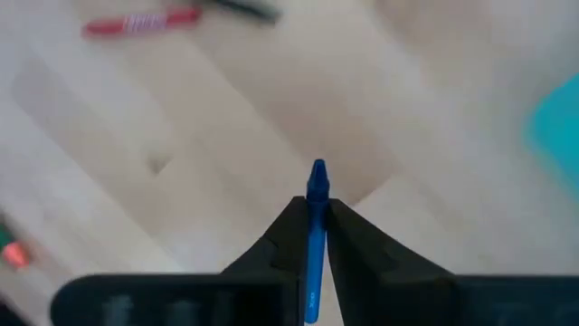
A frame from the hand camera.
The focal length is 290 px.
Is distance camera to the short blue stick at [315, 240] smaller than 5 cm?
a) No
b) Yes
a
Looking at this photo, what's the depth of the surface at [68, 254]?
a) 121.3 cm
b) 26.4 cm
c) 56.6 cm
b
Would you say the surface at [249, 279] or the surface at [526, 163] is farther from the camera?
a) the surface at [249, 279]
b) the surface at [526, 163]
b
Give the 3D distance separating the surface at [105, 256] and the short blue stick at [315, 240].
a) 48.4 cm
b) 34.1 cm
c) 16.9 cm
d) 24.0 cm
d
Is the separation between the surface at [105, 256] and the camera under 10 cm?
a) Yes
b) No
b
